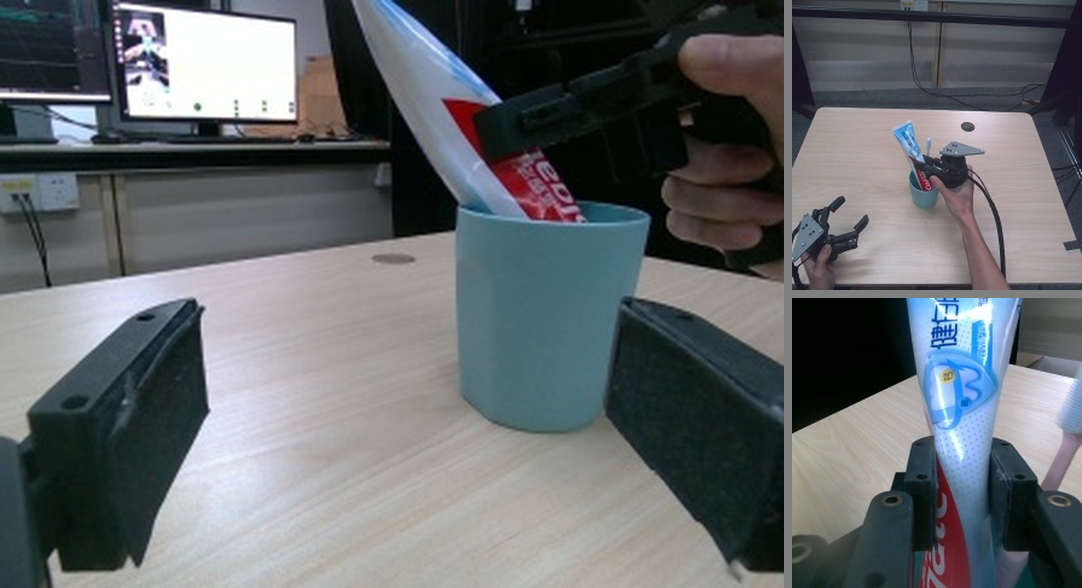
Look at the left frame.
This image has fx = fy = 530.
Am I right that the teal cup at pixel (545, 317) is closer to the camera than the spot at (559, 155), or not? yep
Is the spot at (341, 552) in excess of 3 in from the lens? yep
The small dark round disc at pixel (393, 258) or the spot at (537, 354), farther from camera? the small dark round disc at pixel (393, 258)
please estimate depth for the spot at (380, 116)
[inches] about 81.2 in
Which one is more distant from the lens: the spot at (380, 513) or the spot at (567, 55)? the spot at (567, 55)
